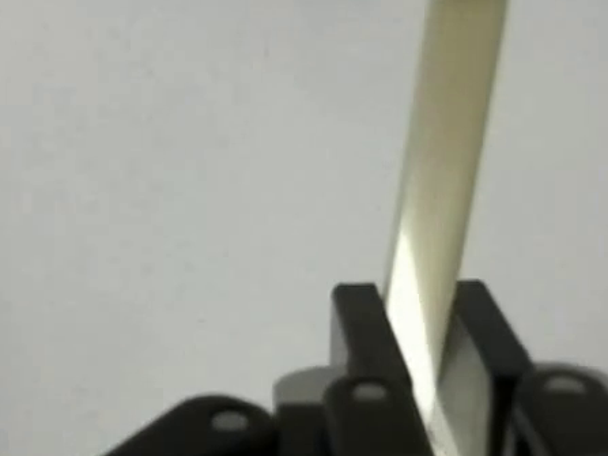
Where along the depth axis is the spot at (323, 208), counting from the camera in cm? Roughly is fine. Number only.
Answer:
27
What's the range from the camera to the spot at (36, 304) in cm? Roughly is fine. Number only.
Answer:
27
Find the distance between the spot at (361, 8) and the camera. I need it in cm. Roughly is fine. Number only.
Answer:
25
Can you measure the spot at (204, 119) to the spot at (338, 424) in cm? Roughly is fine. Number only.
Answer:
15
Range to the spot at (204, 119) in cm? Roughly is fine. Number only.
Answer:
25
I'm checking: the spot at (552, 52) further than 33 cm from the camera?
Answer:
no
